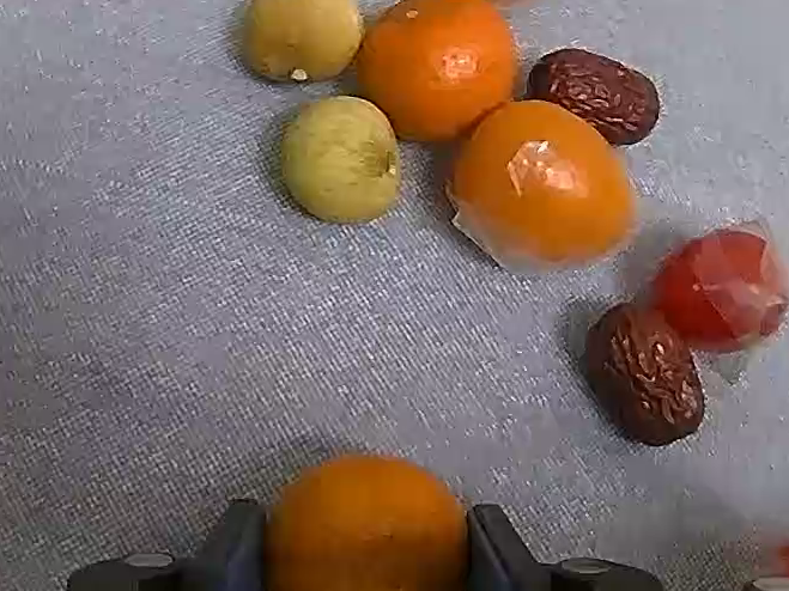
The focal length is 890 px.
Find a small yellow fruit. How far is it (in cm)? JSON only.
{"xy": [340, 144], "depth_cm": 18.3}
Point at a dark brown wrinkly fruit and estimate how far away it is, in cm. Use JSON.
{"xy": [639, 365], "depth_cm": 18.4}
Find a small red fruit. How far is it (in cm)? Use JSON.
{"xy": [720, 290], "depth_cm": 18.6}
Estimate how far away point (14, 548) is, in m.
0.16
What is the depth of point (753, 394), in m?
0.20
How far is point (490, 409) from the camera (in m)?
0.19
